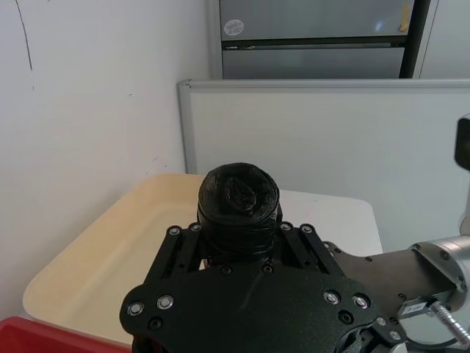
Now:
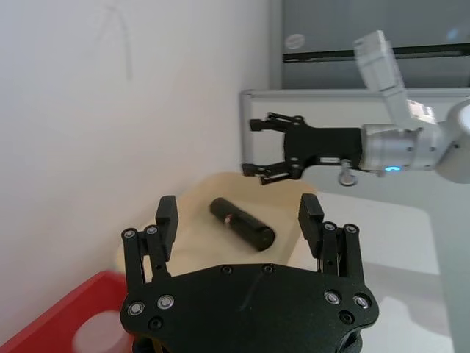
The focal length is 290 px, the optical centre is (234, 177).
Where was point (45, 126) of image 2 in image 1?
out of view
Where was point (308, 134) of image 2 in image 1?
moved
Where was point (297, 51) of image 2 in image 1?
[236, 38]
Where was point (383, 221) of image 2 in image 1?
[329, 213]
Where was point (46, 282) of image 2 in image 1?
out of view
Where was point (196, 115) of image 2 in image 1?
[127, 110]
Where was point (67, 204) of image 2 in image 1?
out of view
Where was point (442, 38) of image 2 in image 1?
[373, 30]
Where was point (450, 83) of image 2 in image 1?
[381, 73]
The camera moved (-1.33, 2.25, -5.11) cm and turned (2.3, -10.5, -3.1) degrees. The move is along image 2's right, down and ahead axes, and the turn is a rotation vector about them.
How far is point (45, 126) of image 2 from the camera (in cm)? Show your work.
In image 1: out of view, so can't triangulate
Estimated depth ≈ 36.0 cm
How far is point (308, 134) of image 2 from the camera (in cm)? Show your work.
In image 1: it moved, so can't triangulate
Estimated depth ≈ 37.2 cm
